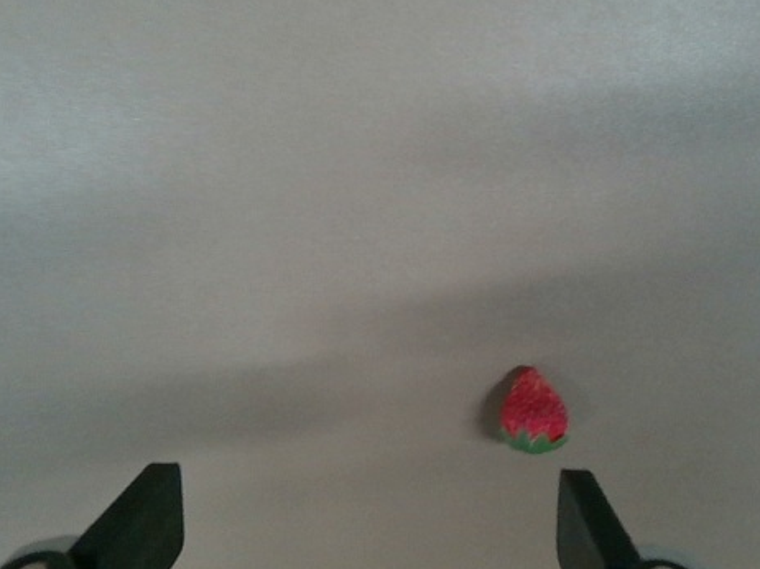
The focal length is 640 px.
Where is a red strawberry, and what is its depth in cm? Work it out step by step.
Pixel: (532, 411)
Edges: (533, 367), (533, 453)
Apparent span = 453 - 367 = 86 px
True span ≈ 3.7 cm
Depth = focal length · true span / apparent span = 640 · 3.7 / 86 = 27.5 cm
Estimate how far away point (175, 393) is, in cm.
28.0
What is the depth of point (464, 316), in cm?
28.7
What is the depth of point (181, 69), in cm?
25.3
